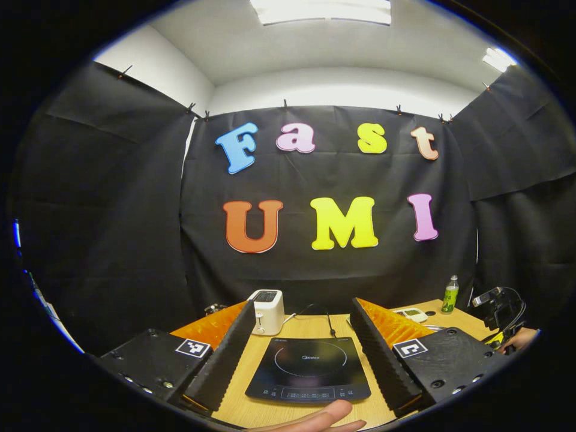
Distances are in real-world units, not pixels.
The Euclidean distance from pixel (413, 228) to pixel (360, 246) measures 31.4 cm.
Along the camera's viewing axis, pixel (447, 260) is 79.2 cm out.
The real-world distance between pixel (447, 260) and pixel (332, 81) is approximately 195.7 cm.
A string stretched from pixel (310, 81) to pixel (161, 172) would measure 161.5 cm.
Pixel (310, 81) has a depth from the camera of 144.4 cm.
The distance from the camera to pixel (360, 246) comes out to 89.7 cm.
